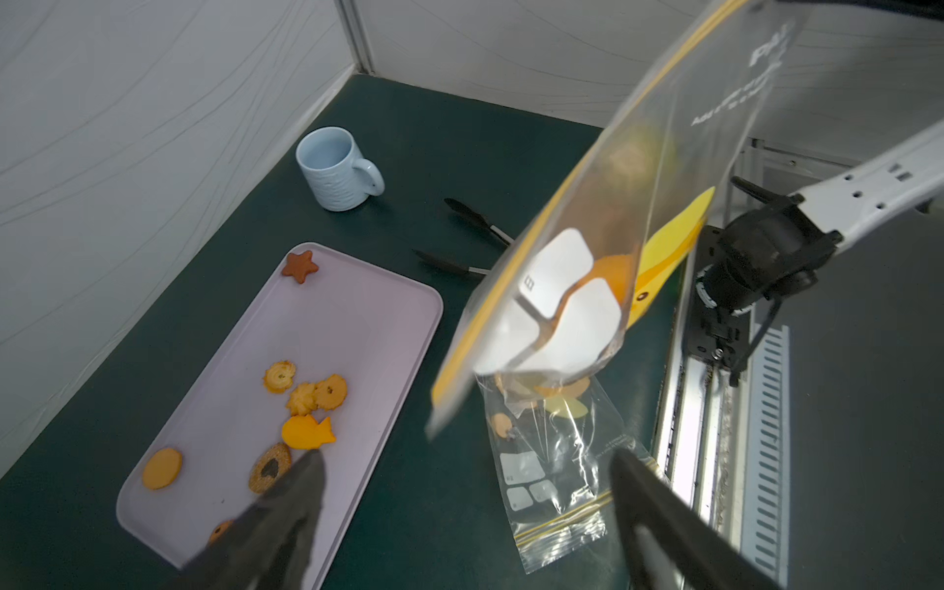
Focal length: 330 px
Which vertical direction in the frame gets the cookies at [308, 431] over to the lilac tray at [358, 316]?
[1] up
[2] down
[1] up
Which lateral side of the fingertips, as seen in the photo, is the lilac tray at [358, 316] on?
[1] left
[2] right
[1] left
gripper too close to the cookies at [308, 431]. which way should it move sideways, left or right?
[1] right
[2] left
[1] right
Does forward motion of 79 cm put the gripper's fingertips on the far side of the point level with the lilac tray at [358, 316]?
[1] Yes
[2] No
[1] Yes
